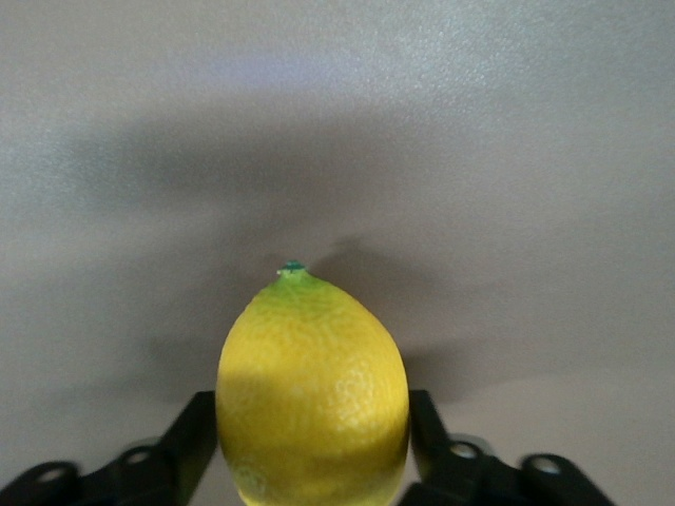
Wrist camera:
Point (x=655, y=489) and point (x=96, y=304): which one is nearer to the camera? point (x=96, y=304)
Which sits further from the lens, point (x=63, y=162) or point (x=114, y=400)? point (x=114, y=400)
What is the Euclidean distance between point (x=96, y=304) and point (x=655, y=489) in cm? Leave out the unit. 27.0
